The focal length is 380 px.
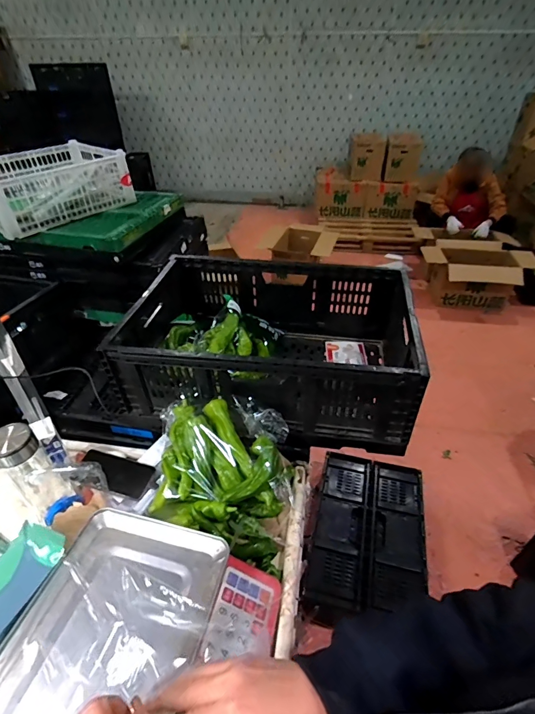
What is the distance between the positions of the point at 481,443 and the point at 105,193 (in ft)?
6.196

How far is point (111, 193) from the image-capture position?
46.52 inches

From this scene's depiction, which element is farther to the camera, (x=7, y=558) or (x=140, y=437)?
(x=140, y=437)

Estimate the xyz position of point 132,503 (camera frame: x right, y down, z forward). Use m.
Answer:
(-0.244, 0.264, 0.692)

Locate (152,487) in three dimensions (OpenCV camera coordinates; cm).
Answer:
(-21.0, 23.9, 70.3)

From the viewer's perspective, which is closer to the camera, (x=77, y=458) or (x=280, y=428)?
(x=280, y=428)

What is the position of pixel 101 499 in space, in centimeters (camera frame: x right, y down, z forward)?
(-29.3, 25.2, 68.0)

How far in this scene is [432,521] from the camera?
1.500 m

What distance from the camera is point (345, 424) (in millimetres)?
739

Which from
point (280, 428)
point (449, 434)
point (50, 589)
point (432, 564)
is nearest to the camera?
point (50, 589)

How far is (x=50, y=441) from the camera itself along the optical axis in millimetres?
722

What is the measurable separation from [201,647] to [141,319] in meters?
0.601

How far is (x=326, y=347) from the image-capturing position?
1021 mm

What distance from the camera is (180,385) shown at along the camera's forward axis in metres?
0.750

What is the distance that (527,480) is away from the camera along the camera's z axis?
1.663m

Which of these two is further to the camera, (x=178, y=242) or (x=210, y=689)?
(x=178, y=242)

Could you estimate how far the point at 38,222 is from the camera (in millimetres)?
1063

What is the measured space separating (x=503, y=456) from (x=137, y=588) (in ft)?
5.818

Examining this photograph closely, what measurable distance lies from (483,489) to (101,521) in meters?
1.607

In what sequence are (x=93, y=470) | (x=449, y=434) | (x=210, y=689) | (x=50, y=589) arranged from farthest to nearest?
(x=449, y=434) → (x=93, y=470) → (x=50, y=589) → (x=210, y=689)

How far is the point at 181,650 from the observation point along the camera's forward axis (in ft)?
1.635

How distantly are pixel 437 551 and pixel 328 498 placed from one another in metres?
0.462

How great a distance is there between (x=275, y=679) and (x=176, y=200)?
48.50 inches
